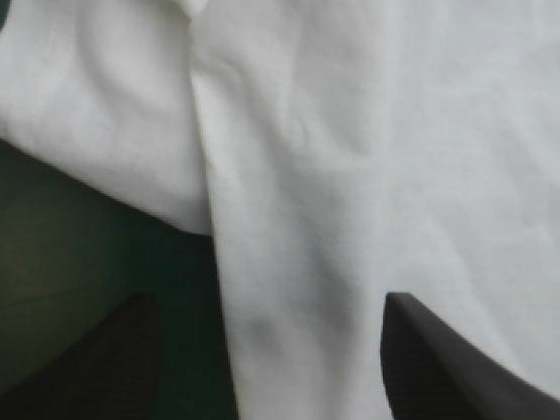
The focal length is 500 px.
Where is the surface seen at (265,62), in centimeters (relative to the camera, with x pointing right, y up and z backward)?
(-0.4, 3.9, -13.1)

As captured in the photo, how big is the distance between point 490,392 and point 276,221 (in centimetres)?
7.2

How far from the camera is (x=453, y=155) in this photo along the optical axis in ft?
0.49

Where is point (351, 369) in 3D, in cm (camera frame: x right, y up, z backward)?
(2.0, -4.5, -14.3)

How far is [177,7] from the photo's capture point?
134 millimetres

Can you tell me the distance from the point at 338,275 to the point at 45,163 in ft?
0.29

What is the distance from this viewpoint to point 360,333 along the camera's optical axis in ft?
0.46

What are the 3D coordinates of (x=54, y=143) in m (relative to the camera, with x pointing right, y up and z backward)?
(-0.059, 0.018, -0.131)

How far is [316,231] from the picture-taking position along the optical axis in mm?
136

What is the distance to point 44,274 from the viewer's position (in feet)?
0.48

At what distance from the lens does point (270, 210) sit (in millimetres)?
137

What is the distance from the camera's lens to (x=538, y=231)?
157 millimetres

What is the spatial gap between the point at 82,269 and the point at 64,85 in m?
0.05

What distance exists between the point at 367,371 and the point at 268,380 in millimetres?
28

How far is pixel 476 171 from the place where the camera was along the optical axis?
152 mm

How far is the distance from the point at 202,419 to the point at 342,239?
0.243ft

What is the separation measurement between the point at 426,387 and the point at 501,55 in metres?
0.10

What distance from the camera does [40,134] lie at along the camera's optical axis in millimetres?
130
